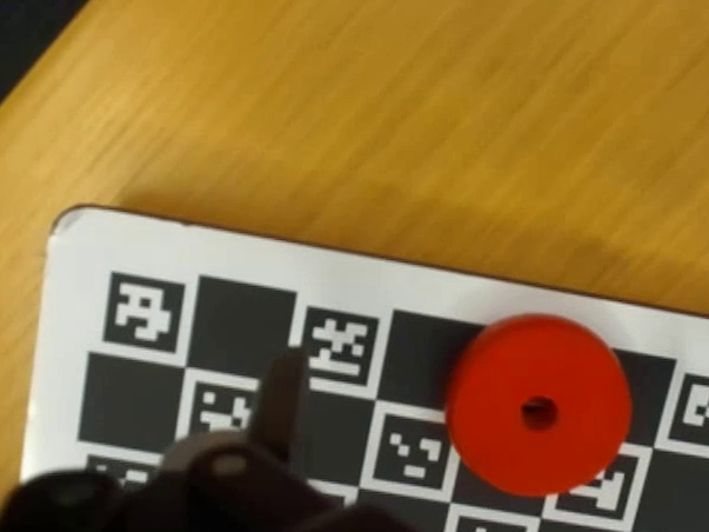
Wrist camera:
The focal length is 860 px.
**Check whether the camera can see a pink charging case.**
No.

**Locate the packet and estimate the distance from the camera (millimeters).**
No packet in this image.

**Please report the distance between the lens and pixel (437,393). (Unit: millimeters)**
180

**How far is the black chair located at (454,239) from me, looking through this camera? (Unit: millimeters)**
Not found.

**Point to the checkered board, then give the depth in millimeters.**
(412,467), 183 mm

